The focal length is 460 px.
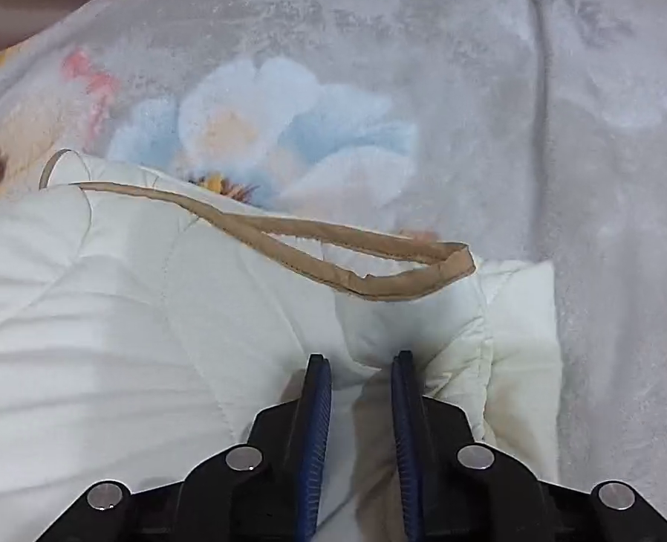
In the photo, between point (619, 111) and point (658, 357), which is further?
point (619, 111)

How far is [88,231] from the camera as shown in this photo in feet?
0.548

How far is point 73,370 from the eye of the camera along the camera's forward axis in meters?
0.142

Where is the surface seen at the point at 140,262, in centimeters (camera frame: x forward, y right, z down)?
(16.2, -7.2, -0.3)

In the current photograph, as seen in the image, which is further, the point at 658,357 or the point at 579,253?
the point at 579,253

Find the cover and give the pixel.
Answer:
(32, 354)

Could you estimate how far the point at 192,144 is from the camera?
223 mm

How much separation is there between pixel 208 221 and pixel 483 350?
107 mm

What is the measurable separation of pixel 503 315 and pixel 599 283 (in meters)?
0.046

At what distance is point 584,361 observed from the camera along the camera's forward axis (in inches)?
5.43

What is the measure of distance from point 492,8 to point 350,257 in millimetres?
184

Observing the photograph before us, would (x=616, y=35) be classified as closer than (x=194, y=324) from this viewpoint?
No

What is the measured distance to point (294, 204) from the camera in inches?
7.50

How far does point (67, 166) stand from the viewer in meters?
0.190

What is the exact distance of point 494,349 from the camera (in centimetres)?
13.0

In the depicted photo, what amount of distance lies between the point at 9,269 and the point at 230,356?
0.102 m

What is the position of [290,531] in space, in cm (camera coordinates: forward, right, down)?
(6.6, -0.8, 4.2)

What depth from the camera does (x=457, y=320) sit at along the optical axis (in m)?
0.125
